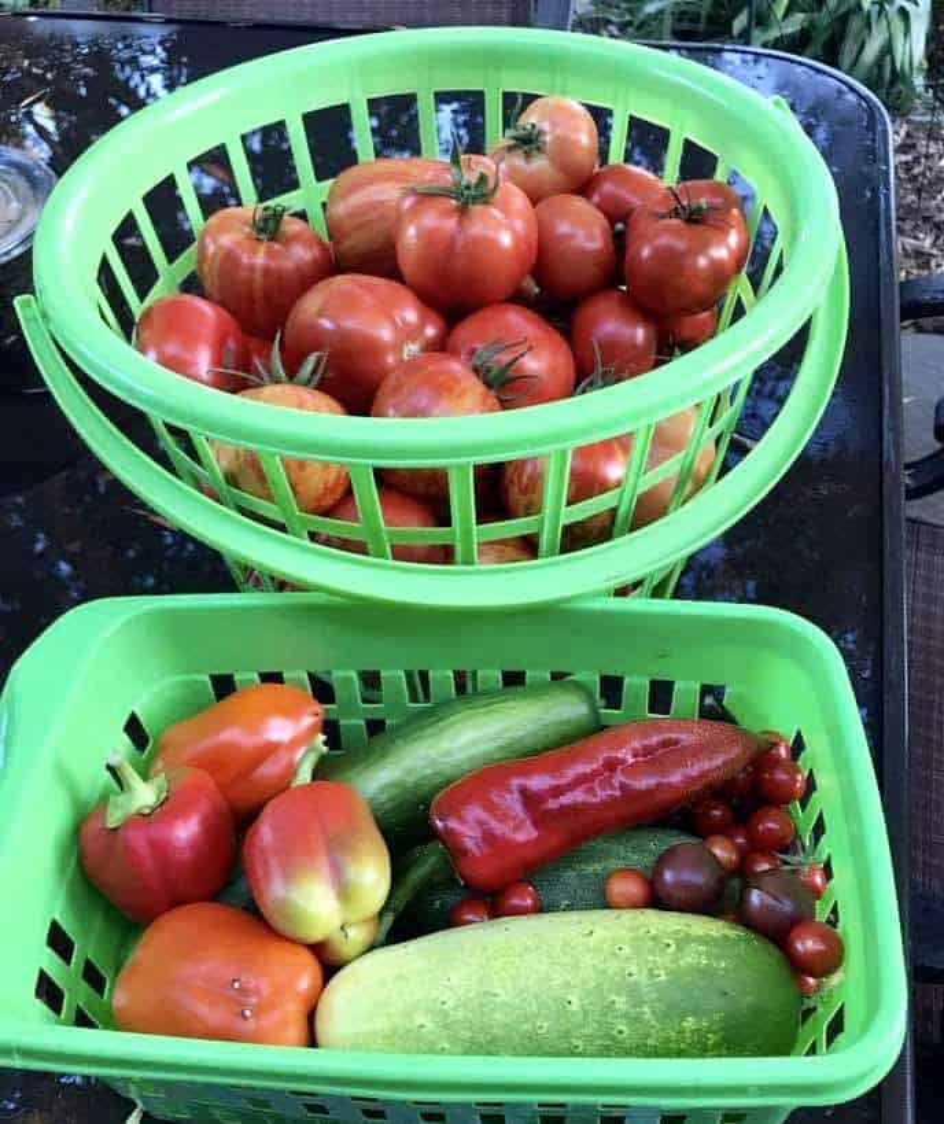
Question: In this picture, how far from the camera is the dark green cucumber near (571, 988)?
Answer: 0.772 m

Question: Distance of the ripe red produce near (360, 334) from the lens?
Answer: 0.896 m

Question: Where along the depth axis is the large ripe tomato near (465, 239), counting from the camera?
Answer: 0.896 m

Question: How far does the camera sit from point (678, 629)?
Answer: 0.844 m

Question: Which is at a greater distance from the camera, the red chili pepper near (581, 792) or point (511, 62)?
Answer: point (511, 62)

